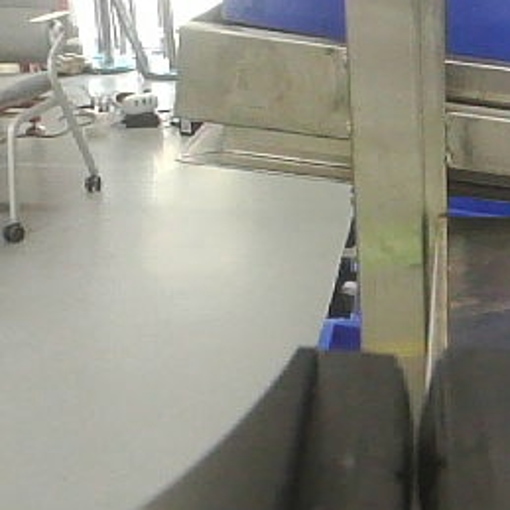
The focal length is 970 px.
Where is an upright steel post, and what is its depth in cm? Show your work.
Pixel: (392, 56)
Edge pixels: (348, 71), (443, 70)
Apparent size = sqrt((443 - 348)^2 + (71 - 70)^2) = 95 px
Actual size ≈ 6.1 cm
Distance = focal length * actual size / apparent size = 970 * 6.1 / 95 = 62.3 cm
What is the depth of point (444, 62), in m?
0.63
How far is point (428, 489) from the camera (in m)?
0.09
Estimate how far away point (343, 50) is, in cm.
65.7
